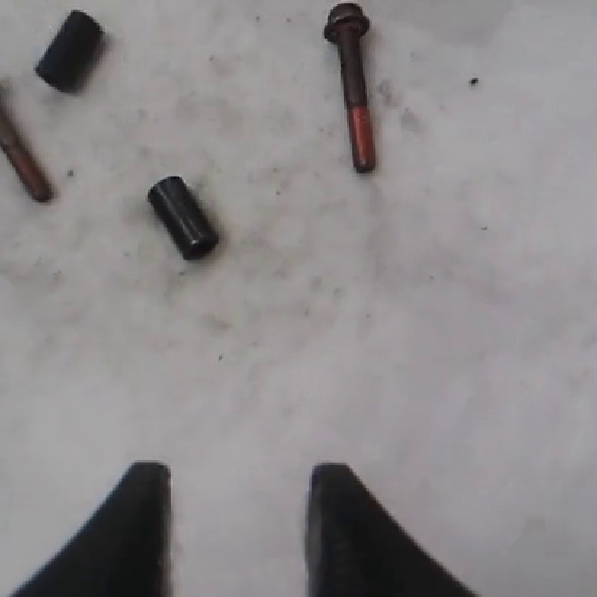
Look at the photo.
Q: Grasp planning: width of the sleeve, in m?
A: The span of the sleeve from edge to edge is 0.017 metres.
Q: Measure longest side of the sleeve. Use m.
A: The true length of the sleeve, not its pixel size, is 0.038 metres.
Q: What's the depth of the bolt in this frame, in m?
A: The bolt has a depth from the camera of 0.309 metres.
